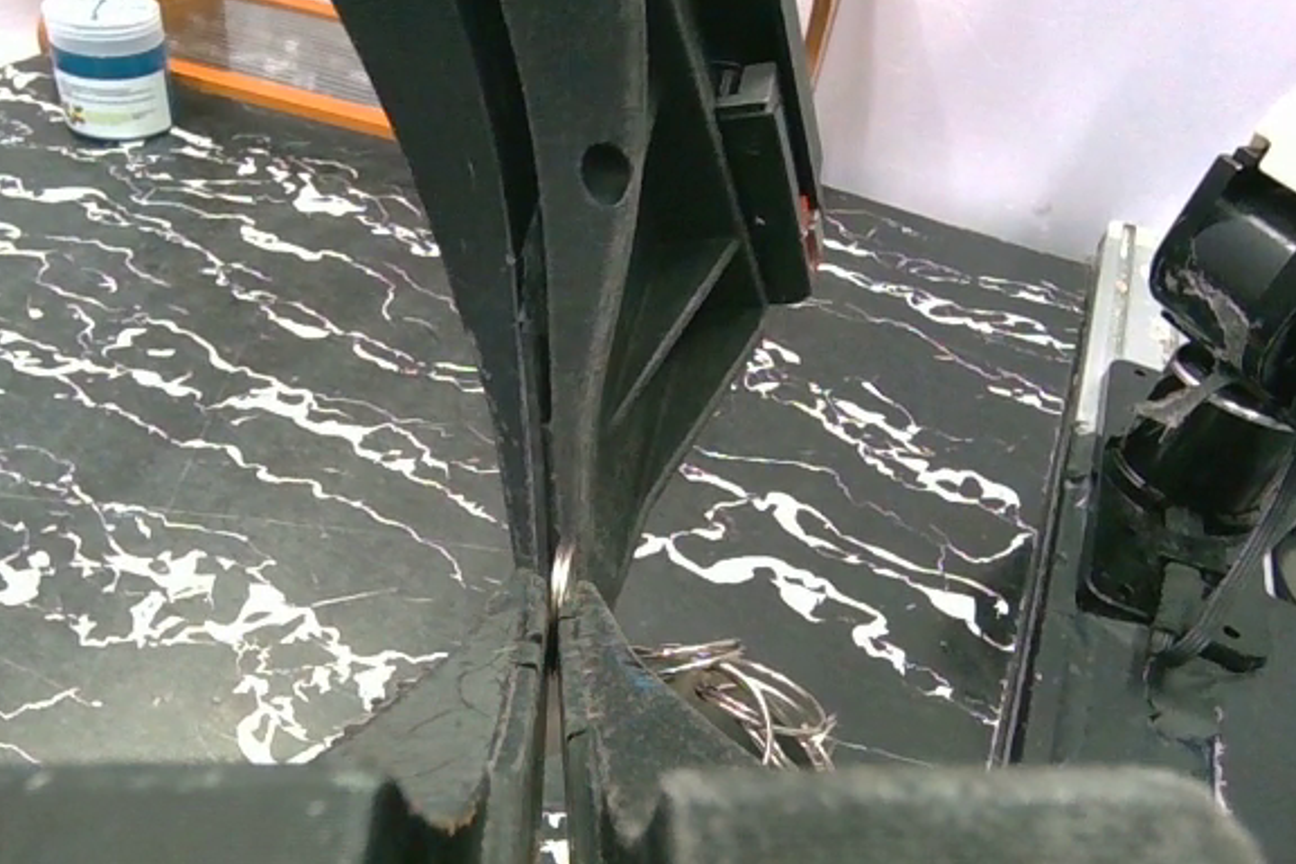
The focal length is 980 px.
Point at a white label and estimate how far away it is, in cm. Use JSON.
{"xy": [111, 106], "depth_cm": 57.6}
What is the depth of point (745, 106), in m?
0.163
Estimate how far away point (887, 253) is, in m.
0.598
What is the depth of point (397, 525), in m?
0.373
